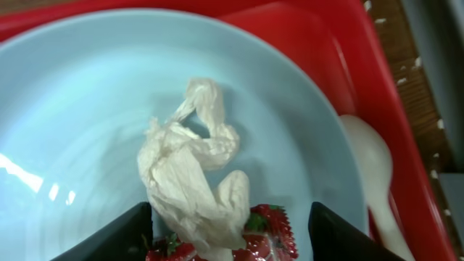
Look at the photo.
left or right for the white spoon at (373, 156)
right
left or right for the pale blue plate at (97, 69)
left
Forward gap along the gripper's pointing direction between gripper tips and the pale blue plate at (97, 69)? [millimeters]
approximately 33 millimeters
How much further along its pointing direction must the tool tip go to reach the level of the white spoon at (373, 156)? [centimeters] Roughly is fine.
approximately 4 centimeters
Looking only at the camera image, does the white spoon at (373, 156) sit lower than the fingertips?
no
